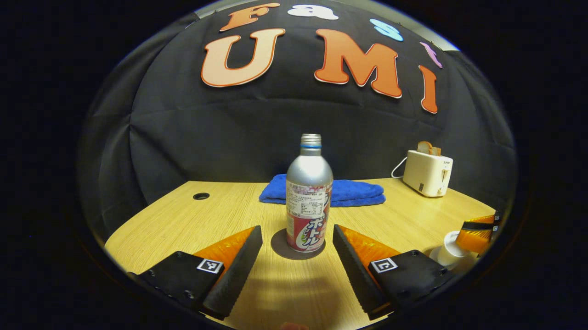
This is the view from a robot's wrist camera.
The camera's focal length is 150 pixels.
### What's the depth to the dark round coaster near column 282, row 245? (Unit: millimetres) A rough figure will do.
The z-distance from the camera to the dark round coaster near column 282, row 245 is 200 mm.

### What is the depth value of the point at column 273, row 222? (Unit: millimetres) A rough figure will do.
The point at column 273, row 222 appears at a camera distance of 277 mm.

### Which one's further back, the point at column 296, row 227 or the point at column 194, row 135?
Between the point at column 296, row 227 and the point at column 194, row 135, the object deeper in the scene is the point at column 194, row 135.

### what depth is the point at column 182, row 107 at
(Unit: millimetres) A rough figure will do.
The estimated depth of the point at column 182, row 107 from the camera is 345 mm.

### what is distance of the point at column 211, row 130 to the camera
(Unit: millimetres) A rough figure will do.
The image puts the point at column 211, row 130 at a depth of 403 mm.

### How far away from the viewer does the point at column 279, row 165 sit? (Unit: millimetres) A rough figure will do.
The point at column 279, row 165 sits 483 mm from the camera.

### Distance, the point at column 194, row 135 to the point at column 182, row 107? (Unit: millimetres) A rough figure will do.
In the real scene, the point at column 194, row 135 and the point at column 182, row 107 are separated by 123 mm, point to point.

